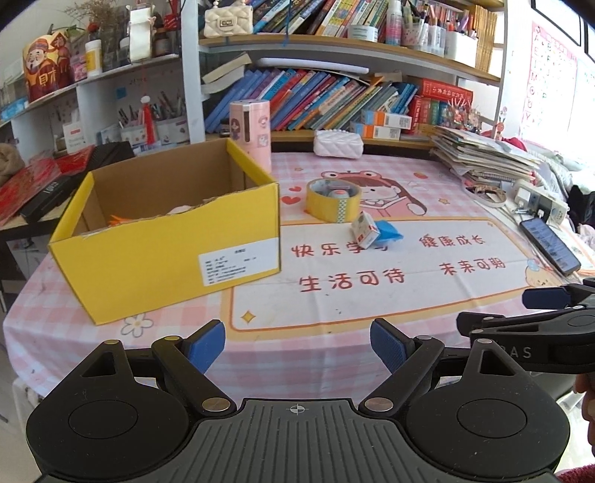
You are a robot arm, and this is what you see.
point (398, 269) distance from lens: 34.6 cm
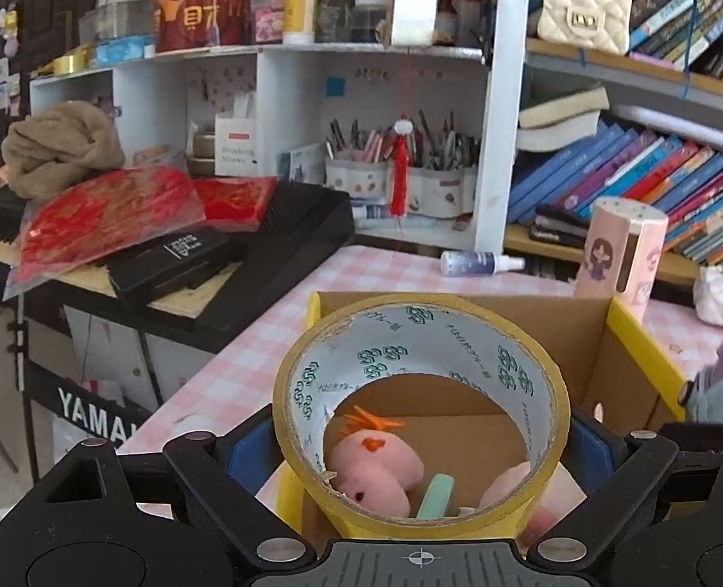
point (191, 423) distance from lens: 37.8 cm
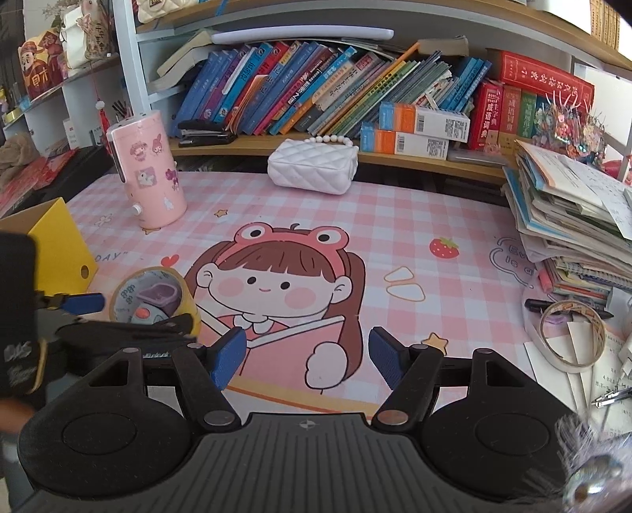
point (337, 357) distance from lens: 23.4 cm
